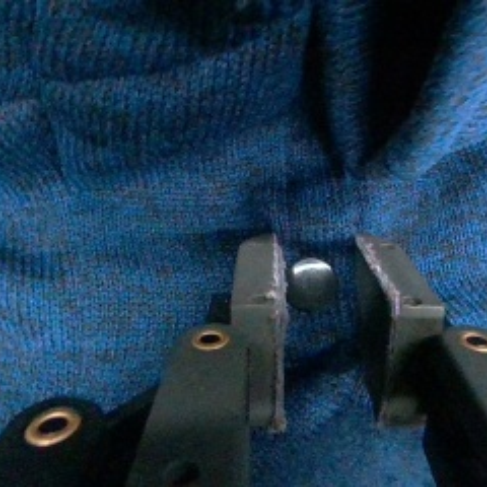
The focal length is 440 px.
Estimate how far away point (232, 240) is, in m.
0.11
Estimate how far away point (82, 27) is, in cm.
10.7
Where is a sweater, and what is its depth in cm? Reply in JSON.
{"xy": [100, 203], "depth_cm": 11.7}
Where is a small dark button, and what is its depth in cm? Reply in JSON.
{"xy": [311, 281], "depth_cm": 10.3}
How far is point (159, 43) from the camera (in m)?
0.11
